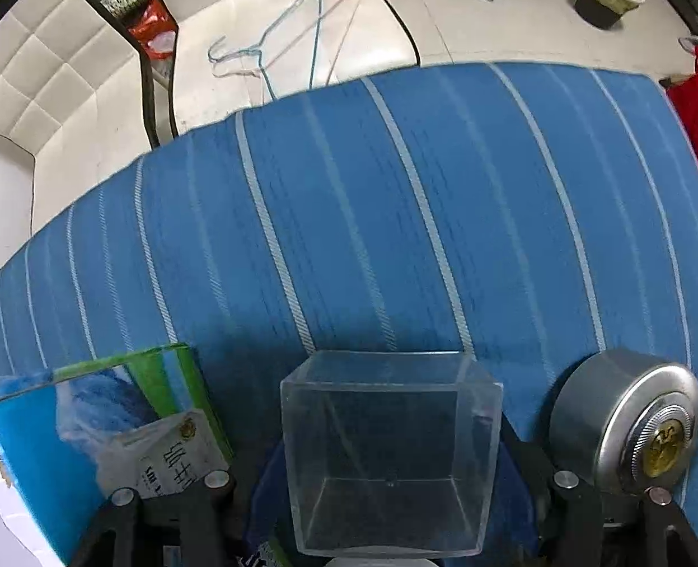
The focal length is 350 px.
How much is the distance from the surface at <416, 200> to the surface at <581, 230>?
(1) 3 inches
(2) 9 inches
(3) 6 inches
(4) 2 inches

1

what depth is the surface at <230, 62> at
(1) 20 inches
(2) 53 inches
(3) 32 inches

1

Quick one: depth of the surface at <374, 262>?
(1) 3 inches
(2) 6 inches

2

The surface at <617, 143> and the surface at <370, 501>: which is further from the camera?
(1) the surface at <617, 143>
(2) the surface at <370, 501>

1

